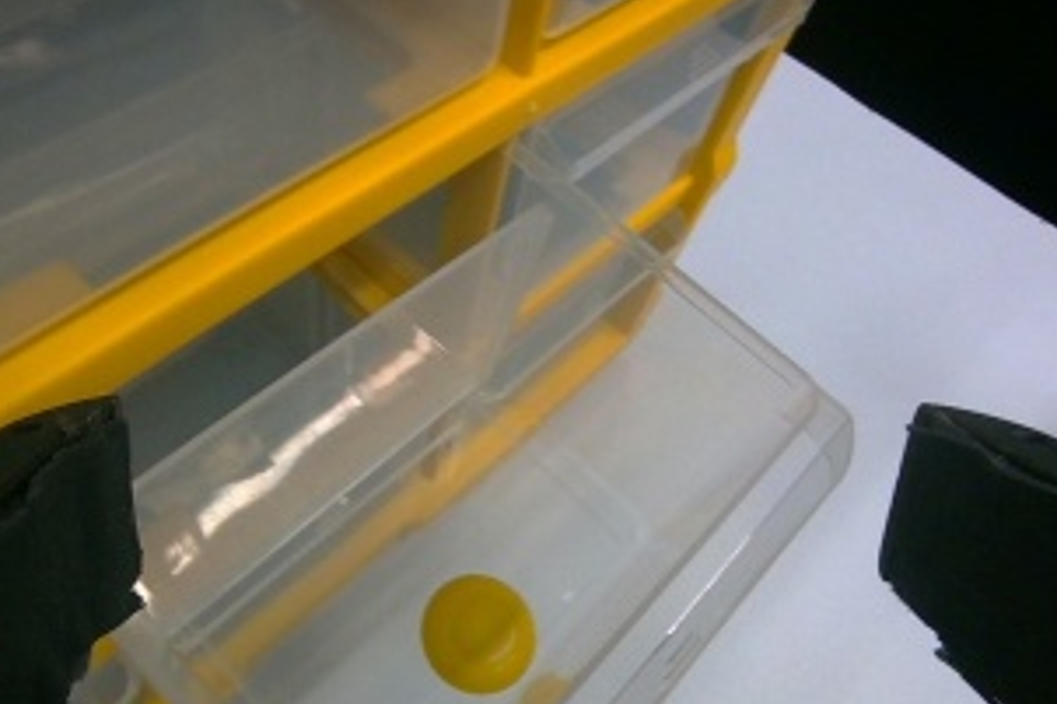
For the small yellow disc located at (x=477, y=618), the width is 27 mm.
The small yellow disc located at (x=477, y=618) is at a depth of 186 mm.
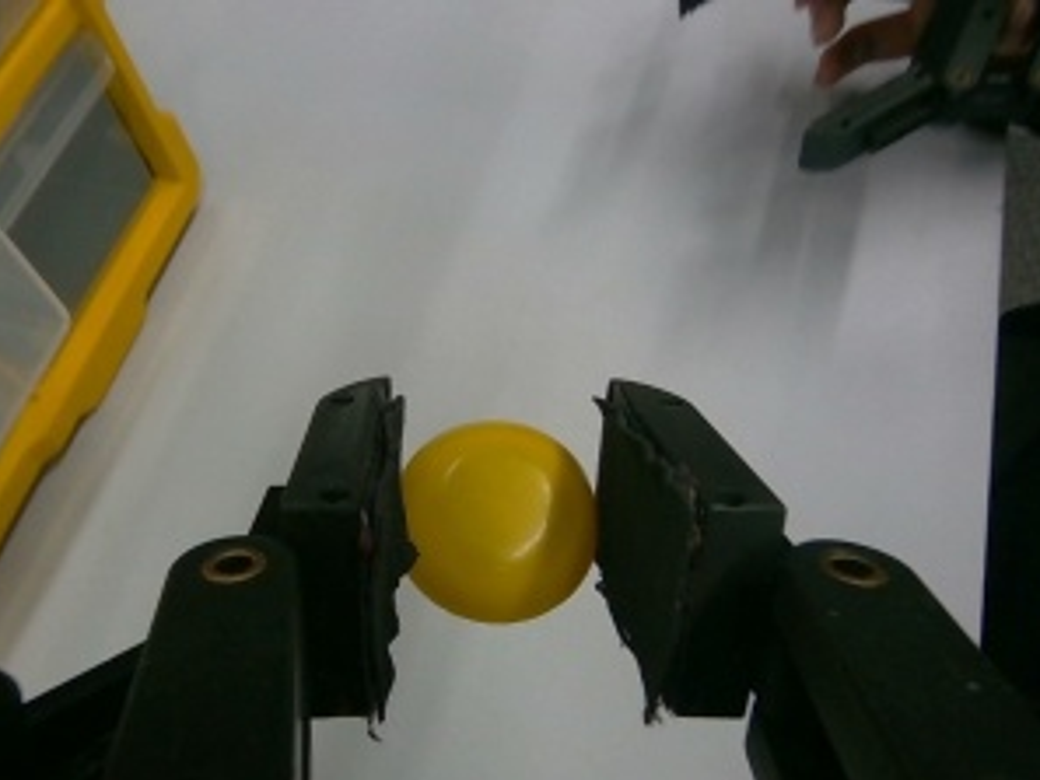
For the yellow ball located at (x=502, y=512), the width is 22 mm.
The yellow ball located at (x=502, y=512) is at a depth of 89 mm.
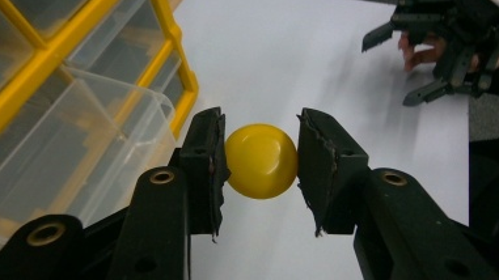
The yellow ball located at (x=262, y=156) is at a depth of 89 mm.
